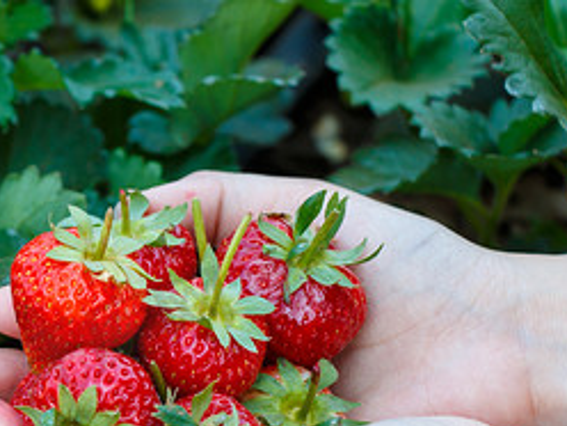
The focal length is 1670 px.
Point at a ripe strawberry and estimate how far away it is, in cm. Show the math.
Location: (204, 330)
Endpoints: (188, 395), (243, 221)
Size in the image = √((243 - 188)² + (395 - 221)²) = 182 px
Actual size ≈ 5.7 cm
Distance from the camera = focal length × actual size / size in the image = 1670 × 5.7 / 182 = 52.3 cm
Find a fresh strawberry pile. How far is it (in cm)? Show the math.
Location: (179, 340)
Endpoints: (19, 385), (362, 298)
Size in the image = √((362 - 19)² + (385 - 298)²) = 354 px
Actual size ≈ 11.0 cm
Distance from the camera = focal length × actual size / size in the image = 1670 × 11.0 / 354 = 51.9 cm
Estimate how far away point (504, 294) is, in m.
0.612
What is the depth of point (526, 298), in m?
0.615
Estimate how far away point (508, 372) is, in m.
0.606
